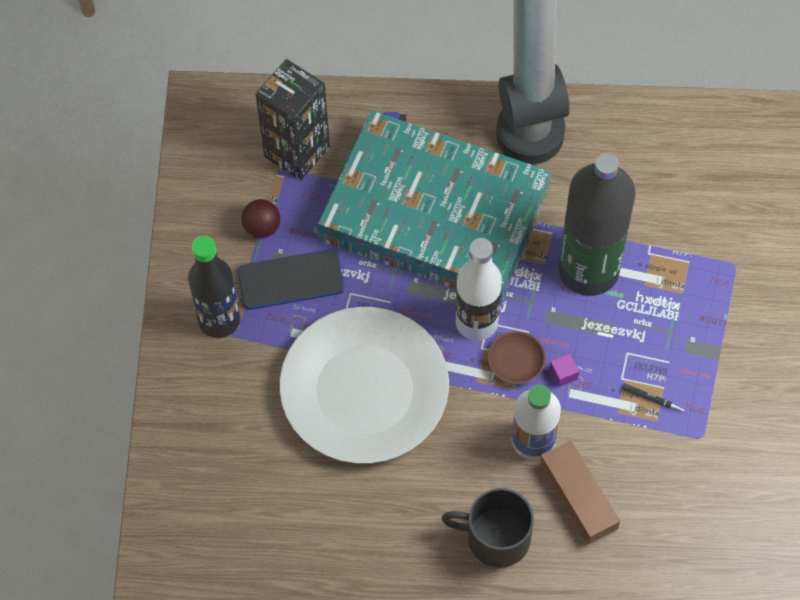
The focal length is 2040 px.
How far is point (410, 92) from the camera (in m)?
3.048
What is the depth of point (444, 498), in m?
2.777
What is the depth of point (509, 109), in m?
2.893
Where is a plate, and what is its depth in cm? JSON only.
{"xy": [364, 385], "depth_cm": 284.3}
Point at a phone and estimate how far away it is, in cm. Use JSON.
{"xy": [290, 279], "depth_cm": 290.8}
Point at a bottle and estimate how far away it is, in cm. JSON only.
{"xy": [478, 293], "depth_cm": 274.2}
